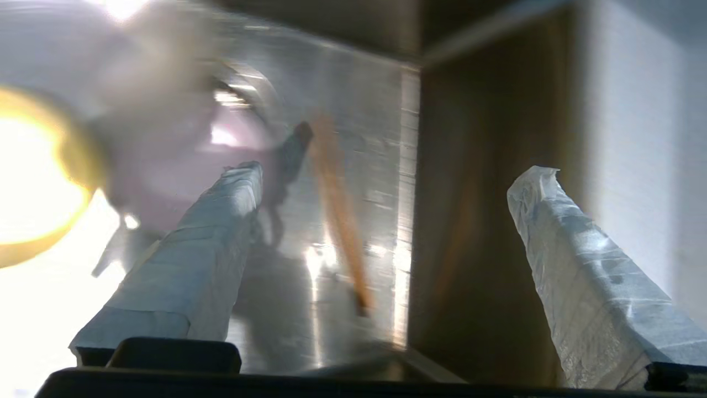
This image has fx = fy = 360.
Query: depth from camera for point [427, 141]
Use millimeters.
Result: 425 millimeters, roughly.
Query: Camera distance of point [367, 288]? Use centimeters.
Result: I'd say 43.5 centimeters.
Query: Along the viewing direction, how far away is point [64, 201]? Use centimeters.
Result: It's 27.7 centimeters away.
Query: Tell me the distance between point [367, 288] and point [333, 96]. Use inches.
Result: Somewhere around 9.1 inches.
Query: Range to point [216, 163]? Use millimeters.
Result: Approximately 352 millimeters.
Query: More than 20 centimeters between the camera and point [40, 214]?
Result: yes
